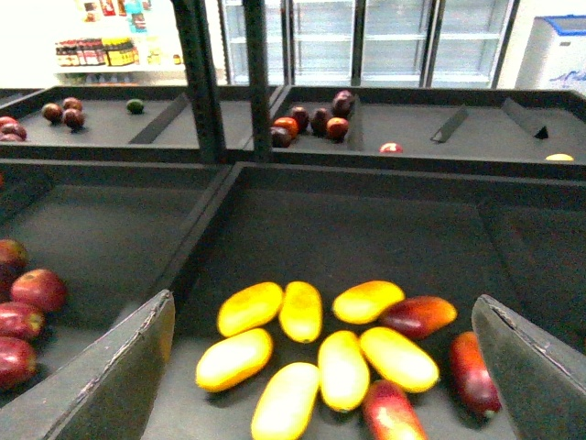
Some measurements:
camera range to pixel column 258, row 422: 0.428 m
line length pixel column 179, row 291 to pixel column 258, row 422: 0.274 m
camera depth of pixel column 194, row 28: 0.767 m
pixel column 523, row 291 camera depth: 0.643 m
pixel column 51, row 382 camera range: 0.066 m
